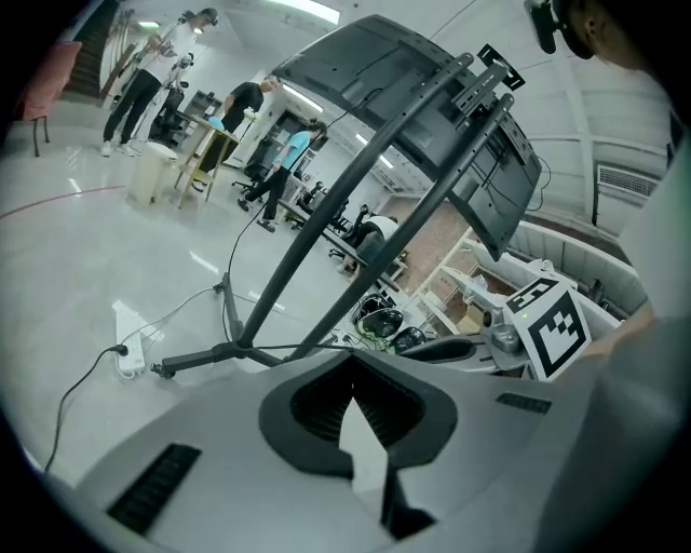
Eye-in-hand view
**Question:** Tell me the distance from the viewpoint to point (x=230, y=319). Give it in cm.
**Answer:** Somewhere near 58.7 centimetres.

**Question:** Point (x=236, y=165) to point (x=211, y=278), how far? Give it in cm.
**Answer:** Straight line: 410.6 centimetres.

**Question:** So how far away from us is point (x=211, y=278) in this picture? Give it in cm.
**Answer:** About 77.5 centimetres from the camera.

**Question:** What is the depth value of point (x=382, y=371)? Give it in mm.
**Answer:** Point (x=382, y=371) sits about 77 millimetres away.

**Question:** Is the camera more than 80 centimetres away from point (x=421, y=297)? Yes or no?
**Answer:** yes

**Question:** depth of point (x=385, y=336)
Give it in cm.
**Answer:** Roughly 136.2 centimetres.

